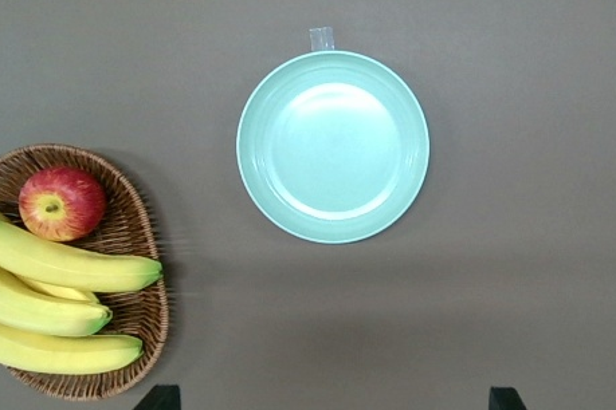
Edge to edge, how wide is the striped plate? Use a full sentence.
No striped plate in view, so I can't say.
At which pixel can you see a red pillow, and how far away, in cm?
I can't see the red pillow here.
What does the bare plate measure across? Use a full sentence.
Measured across, the bare plate comes to 20.0 centimeters.
